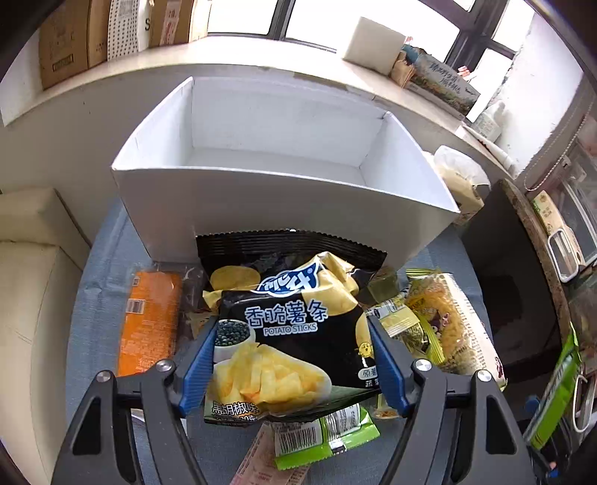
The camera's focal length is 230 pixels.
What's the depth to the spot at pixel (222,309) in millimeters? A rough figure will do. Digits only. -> 105
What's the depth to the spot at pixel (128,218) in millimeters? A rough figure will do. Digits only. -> 217
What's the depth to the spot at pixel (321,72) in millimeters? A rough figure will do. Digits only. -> 291
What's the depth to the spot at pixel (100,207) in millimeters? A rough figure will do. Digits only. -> 419
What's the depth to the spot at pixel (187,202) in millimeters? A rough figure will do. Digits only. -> 142
